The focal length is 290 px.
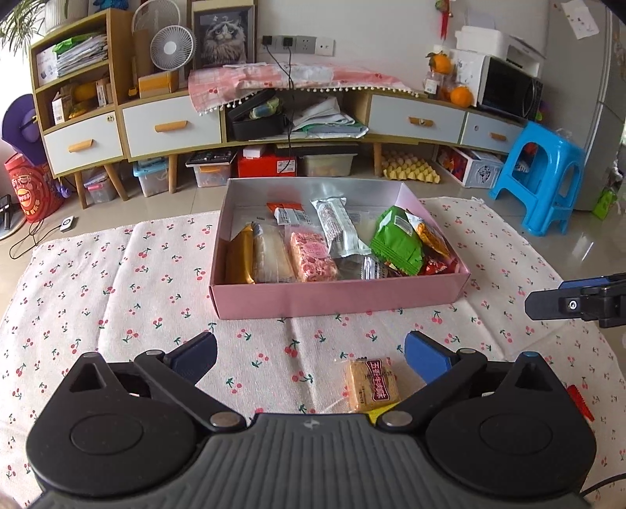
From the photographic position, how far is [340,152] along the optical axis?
3.544 feet

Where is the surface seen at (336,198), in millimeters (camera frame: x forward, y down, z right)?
(389, -92, 36)

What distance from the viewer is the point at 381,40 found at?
39.02 inches

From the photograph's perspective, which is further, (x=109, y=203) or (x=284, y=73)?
(x=109, y=203)

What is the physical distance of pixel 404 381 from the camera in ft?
0.74

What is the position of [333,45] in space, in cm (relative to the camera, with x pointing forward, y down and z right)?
(99.3, -95.3, 10.0)

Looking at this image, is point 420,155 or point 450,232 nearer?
point 450,232

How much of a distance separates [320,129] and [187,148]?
49.1 centimetres

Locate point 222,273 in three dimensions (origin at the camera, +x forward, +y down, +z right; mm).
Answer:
(263, 7, -82)

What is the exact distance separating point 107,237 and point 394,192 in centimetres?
42.1

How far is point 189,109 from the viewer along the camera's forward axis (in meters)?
0.83

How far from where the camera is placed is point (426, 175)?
1.22 m

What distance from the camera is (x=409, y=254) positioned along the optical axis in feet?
0.91

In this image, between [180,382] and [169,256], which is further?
[169,256]

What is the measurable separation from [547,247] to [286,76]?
4.157ft

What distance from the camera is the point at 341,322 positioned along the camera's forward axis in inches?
10.56

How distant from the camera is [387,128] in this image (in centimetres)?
103.6

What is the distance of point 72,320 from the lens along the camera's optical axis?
234 mm

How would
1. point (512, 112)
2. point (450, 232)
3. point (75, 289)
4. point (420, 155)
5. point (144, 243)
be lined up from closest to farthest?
point (75, 289)
point (144, 243)
point (450, 232)
point (512, 112)
point (420, 155)

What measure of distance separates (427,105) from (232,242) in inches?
42.34

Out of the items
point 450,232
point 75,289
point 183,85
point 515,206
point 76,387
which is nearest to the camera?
point 76,387

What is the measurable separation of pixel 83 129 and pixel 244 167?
0.67m

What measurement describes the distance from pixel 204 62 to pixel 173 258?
1053 mm
